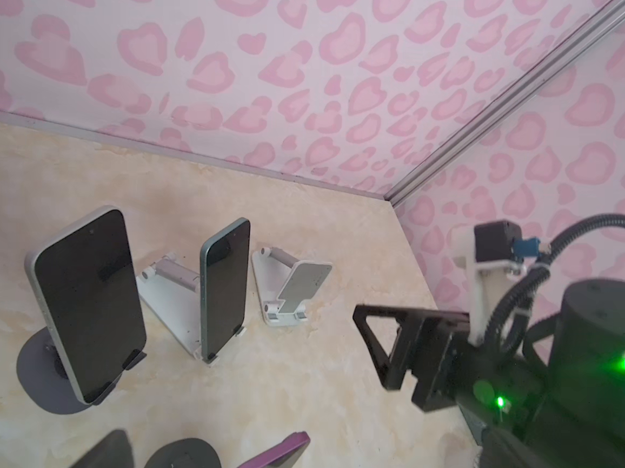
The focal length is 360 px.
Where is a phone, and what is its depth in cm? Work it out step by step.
Location: (79, 270)
Endpoints: (47, 324), (137, 289)
Size in the image = √((137 - 47)² + (324 - 289)²) = 97 px
Actual size ≈ 7.1 cm
Depth = focal length · actual size / size in the image = 360 · 7.1 / 97 = 26.4 cm
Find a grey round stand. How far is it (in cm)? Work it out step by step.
Location: (39, 369)
Endpoints: (26, 342), (66, 414)
Size in the image = √((66 - 26)² + (414 - 342)²) = 82 px
Actual size ≈ 7.1 cm
Depth = focal length · actual size / size in the image = 360 · 7.1 / 82 = 31.2 cm
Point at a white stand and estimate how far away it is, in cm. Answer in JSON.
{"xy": [292, 277], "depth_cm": 46.5}
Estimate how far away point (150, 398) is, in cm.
37.1
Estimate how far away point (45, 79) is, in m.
0.427
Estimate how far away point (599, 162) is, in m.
0.632
